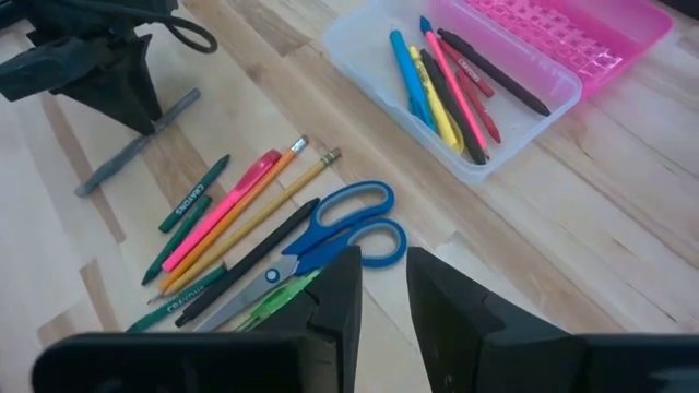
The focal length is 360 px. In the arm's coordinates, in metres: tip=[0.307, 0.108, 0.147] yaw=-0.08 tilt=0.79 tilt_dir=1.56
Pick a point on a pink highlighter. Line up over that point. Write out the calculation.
Pink highlighter: at (210, 221)
Where the gripper would land: (379, 318)
Error right in the image ~ -0.140 m
Error up in the image ~ 0.078 m
Image right, in the arm's axes = (cos(yaw), sin(yaw)) = (cos(-0.08), sin(-0.08)) = (0.997, -0.080)
Image up, in the arm's axes = (-sin(yaw), cos(yaw)) = (0.080, 0.997)
Move = error right * image right + error up * image up = -0.140 * (0.997, -0.080) + 0.078 * (0.080, 0.997) = (-0.133, 0.089) m
Goal = tip + move = (0.307, 0.108) + (-0.133, 0.089) = (0.174, 0.197) m
Distance to move = sqrt((-0.133)**2 + 0.089**2) = 0.160 m
Lined up before moving (within 0.02 m)? 0.160 >= 0.02, so no
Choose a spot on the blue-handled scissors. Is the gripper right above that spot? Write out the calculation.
Blue-handled scissors: at (344, 223)
Where the gripper would land: (379, 318)
Error right in the image ~ -0.026 m
Error up in the image ~ 0.073 m
Image right, in the arm's axes = (cos(yaw), sin(yaw)) = (cos(-0.08), sin(-0.08)) = (0.997, -0.080)
Image up, in the arm's axes = (-sin(yaw), cos(yaw)) = (0.080, 0.997)
Move = error right * image right + error up * image up = -0.026 * (0.997, -0.080) + 0.073 * (0.080, 0.997) = (-0.020, 0.075) m
Goal = tip + move = (0.307, 0.108) + (-0.020, 0.075) = (0.287, 0.183) m
Distance to move = sqrt((-0.020)**2 + 0.075**2) = 0.078 m
Lined up (within 0.02 m)? 0.078 >= 0.02, so no
